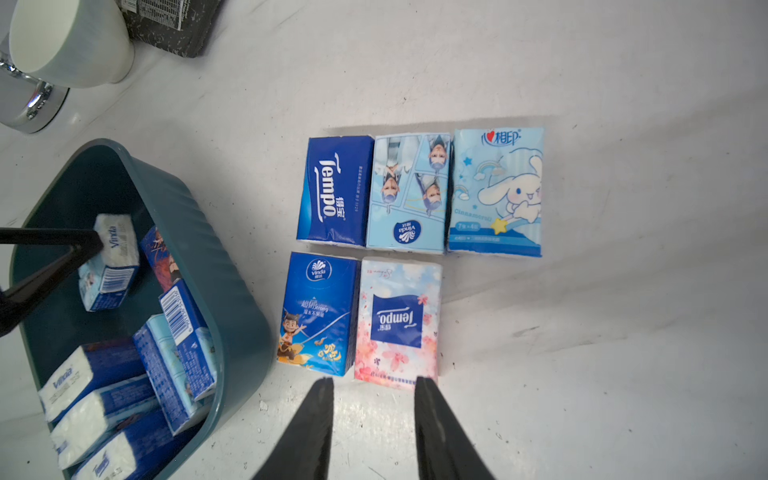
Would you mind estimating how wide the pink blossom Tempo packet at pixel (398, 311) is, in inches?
2.0
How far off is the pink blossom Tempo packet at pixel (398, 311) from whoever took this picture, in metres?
0.170
